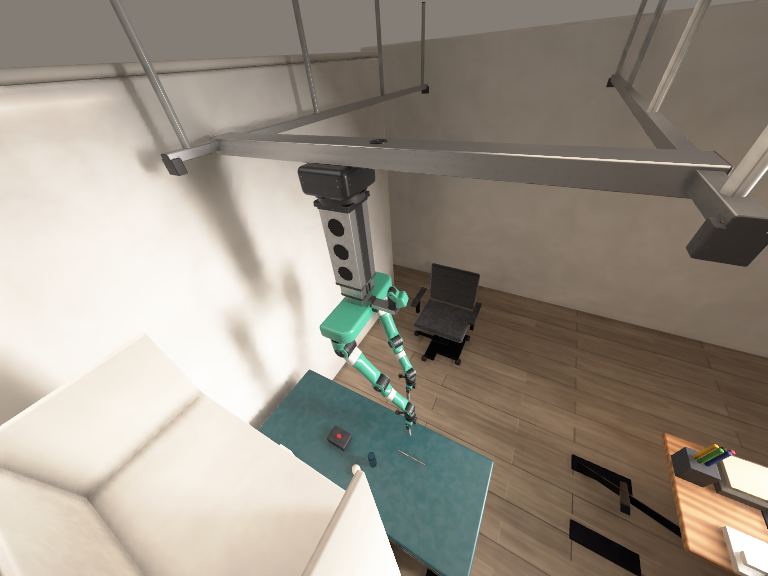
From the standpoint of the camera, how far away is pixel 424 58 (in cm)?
273.0

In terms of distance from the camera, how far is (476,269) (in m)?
3.90

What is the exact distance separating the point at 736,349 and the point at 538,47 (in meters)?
3.73

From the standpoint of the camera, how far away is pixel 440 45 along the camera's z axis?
2.61 m

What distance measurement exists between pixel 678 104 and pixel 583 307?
7.118ft

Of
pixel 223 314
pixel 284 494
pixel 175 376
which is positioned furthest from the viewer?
pixel 223 314

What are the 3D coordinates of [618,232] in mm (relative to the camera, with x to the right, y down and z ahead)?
(2427, -574, 2815)

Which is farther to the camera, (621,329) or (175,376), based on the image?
(621,329)

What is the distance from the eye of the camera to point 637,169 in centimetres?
59.5

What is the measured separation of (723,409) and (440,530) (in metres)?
3.01

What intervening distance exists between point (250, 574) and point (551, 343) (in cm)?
345.9

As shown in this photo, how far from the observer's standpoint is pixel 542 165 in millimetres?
674

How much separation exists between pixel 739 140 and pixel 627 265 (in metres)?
1.24

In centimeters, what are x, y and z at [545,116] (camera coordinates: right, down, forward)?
(151.4, -160.7, 254.9)

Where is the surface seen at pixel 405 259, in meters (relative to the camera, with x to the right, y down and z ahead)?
(0.351, -0.465, 4.437)

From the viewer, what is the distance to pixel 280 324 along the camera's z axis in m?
2.07

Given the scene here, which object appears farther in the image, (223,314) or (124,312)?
(223,314)

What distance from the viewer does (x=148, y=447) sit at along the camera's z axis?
0.74m

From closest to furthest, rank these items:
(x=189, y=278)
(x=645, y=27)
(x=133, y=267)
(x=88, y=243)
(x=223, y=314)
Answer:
(x=88, y=243), (x=133, y=267), (x=189, y=278), (x=223, y=314), (x=645, y=27)

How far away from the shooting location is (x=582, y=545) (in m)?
1.88

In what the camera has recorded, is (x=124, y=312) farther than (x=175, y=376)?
Yes

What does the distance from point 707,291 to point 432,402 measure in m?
3.00

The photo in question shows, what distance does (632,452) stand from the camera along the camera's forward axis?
229.0 centimetres
